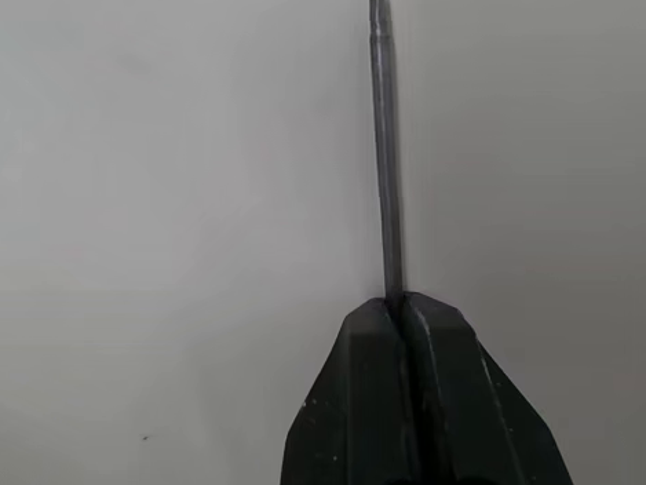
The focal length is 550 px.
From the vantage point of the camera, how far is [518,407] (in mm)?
67

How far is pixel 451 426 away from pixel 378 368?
1.2 cm

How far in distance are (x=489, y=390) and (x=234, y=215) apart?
0.06 metres

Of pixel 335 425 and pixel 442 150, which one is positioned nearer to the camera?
pixel 335 425

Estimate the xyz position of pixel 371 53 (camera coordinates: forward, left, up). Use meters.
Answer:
(0.096, -0.008, 0.033)

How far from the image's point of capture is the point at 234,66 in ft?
0.33

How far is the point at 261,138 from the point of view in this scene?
10.2cm

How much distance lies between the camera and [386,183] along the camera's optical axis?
0.10m

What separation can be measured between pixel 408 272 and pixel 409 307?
1.9cm

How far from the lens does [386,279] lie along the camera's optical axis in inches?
4.04

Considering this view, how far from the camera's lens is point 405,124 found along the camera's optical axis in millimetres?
99

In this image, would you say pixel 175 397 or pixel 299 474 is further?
pixel 175 397

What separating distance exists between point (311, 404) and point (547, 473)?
2.8cm

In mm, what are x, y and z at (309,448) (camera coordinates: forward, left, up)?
(63, 2, -24)

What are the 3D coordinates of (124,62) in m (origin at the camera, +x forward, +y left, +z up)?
(0.101, 0.036, 0.033)

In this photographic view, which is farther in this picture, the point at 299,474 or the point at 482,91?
the point at 482,91

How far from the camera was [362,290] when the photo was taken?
0.347 ft

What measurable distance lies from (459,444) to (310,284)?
0.05 m

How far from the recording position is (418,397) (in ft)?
0.24

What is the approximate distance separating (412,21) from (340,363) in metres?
0.06

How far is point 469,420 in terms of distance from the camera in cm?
6.4
